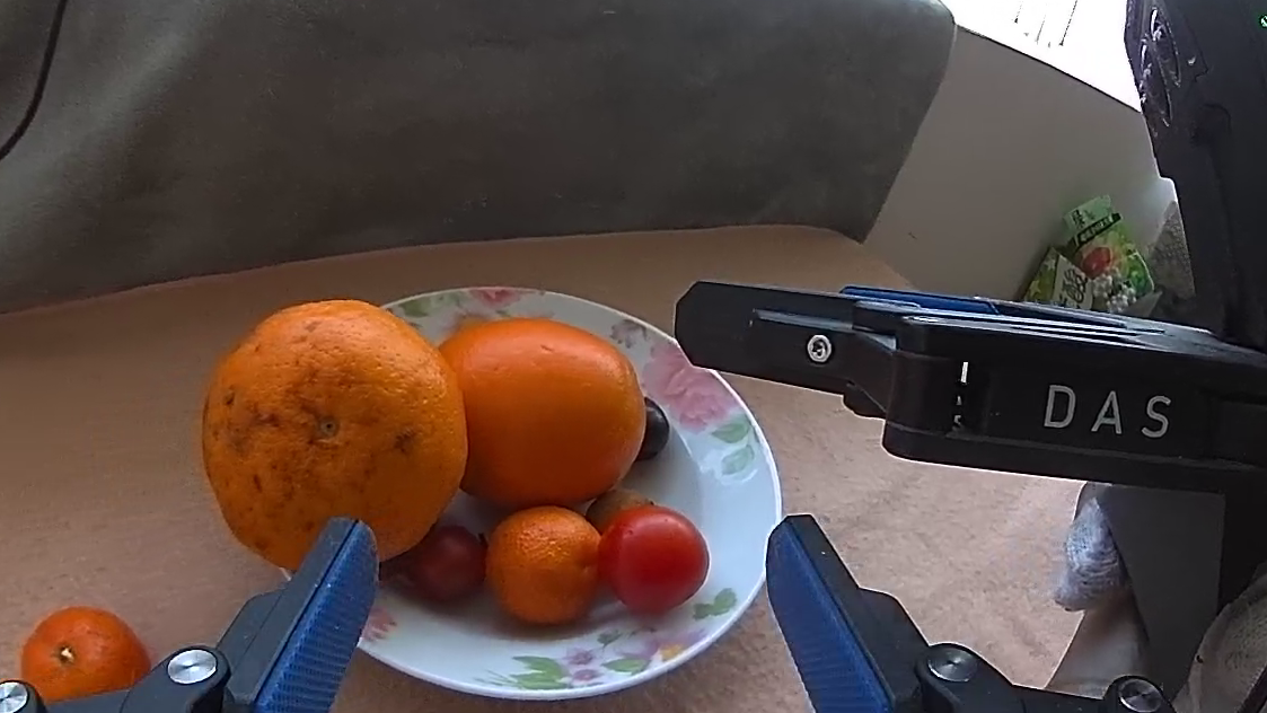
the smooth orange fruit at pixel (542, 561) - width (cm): 3.2
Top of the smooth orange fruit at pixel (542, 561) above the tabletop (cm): 3.4
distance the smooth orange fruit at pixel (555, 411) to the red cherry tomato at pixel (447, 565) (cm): 5.7
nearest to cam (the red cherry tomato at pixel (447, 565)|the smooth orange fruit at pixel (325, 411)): smooth orange fruit
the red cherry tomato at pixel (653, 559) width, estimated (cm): 2.9
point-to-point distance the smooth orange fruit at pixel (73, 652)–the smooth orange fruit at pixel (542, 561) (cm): 13.6
